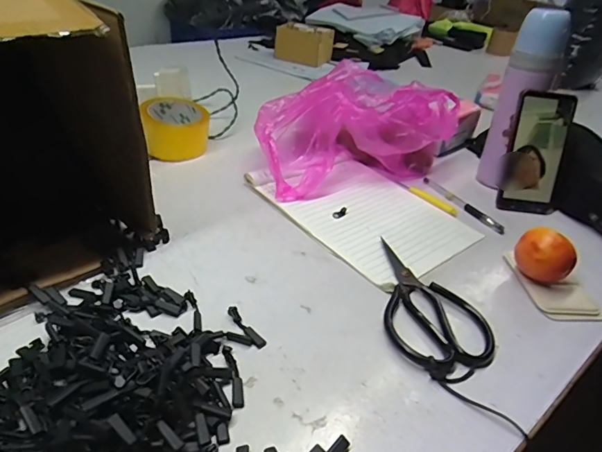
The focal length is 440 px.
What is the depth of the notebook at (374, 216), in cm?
58.5
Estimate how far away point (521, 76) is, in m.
0.590
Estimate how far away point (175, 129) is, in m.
0.650
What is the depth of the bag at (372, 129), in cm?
66.0
